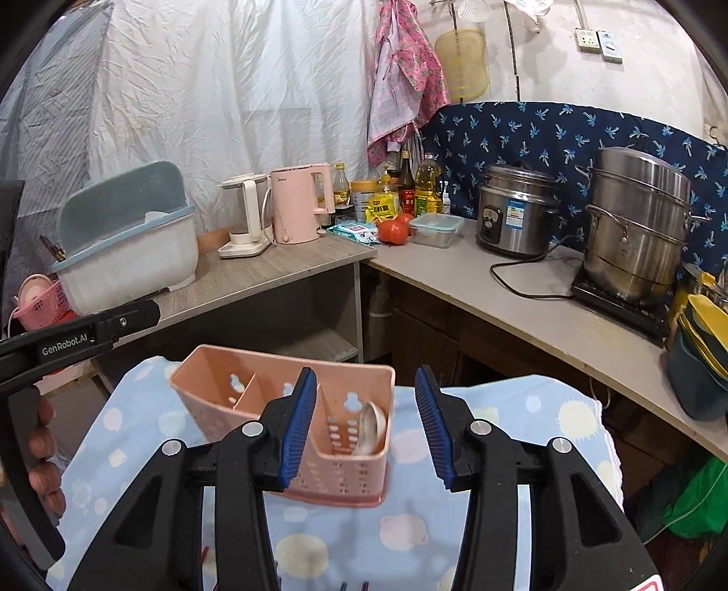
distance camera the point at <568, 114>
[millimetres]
582
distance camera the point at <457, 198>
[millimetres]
1176
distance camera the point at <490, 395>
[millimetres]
328
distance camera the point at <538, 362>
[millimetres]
498
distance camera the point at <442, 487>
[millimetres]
238
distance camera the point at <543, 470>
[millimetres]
60
